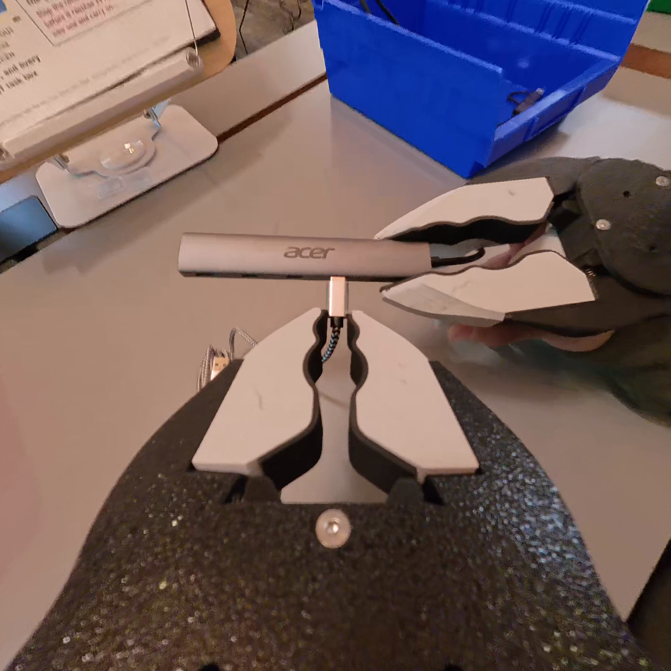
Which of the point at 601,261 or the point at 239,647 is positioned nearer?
the point at 239,647

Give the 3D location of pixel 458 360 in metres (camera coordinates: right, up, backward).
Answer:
(0.102, -0.020, -0.234)

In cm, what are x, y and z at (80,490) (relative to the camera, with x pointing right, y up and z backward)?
(-19.5, -11.9, -21.6)

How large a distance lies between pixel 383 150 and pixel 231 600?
0.424m

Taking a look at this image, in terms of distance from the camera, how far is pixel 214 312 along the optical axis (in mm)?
276

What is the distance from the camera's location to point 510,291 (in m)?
0.127

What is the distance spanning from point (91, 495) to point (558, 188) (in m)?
0.364

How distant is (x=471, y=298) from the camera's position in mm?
127

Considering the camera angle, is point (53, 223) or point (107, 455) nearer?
point (107, 455)

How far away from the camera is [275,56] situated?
486 mm

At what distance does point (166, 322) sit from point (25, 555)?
194mm

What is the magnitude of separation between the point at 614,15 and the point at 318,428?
0.508 m

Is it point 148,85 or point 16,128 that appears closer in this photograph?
point 16,128

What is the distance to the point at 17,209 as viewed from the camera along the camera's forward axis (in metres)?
0.369

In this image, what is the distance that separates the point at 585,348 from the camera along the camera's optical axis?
0.167m

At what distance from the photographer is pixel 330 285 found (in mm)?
135

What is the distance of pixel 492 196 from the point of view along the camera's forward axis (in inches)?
5.59
